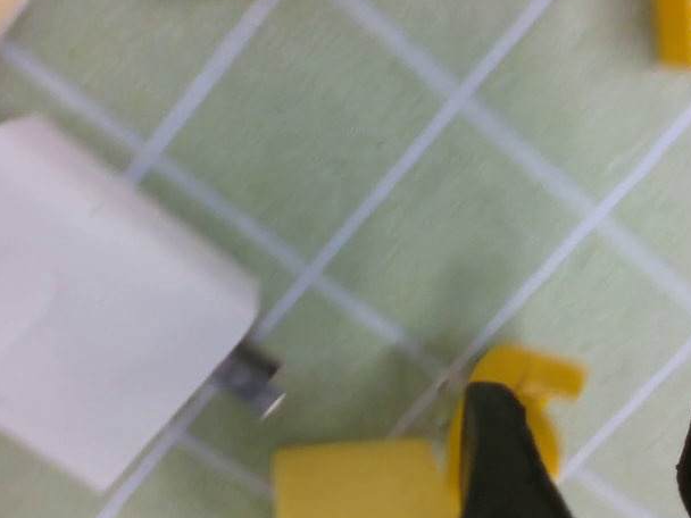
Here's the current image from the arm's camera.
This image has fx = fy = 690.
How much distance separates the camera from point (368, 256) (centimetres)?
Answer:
I'd estimate 13.8 centimetres.
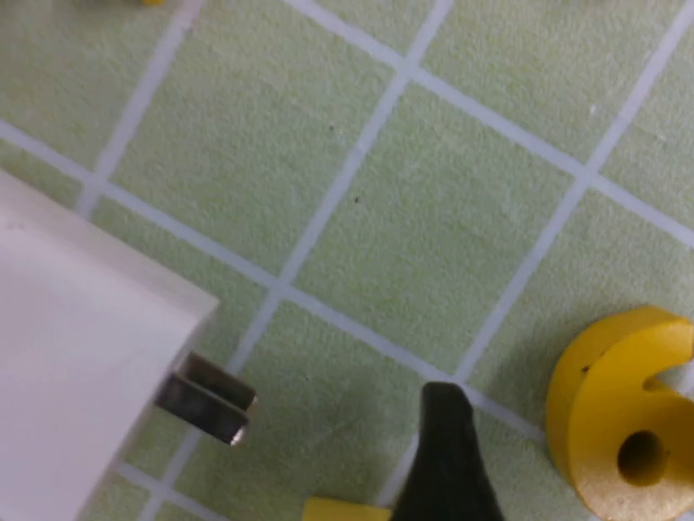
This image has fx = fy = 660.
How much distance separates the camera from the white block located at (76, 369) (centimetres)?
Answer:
I'd estimate 9.6 centimetres.
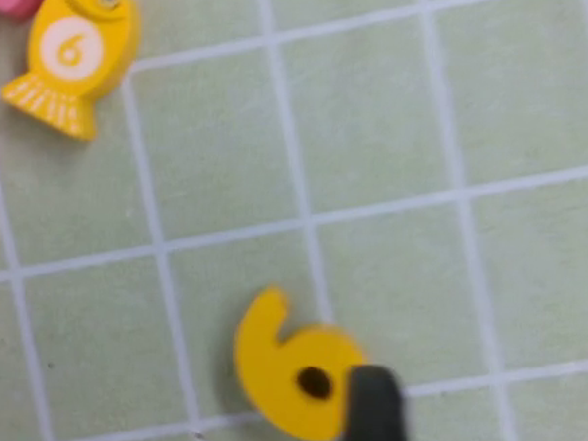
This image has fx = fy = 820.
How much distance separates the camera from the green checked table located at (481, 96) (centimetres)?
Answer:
I'd estimate 20.1 centimetres.
